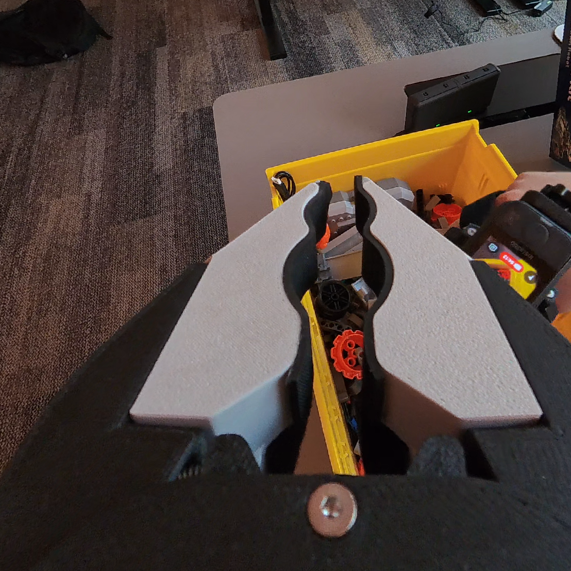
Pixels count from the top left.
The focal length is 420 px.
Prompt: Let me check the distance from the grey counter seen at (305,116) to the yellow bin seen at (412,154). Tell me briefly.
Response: About 21.3 centimeters, straight-line.

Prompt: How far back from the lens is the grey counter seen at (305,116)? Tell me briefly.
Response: 54.1 centimeters from the camera.

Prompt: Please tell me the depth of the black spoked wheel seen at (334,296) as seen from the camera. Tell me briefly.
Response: About 37.1 centimeters.

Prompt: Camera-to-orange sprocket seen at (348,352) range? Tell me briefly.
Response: Depth: 36.0 centimeters.

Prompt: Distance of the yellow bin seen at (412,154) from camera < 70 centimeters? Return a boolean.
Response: true

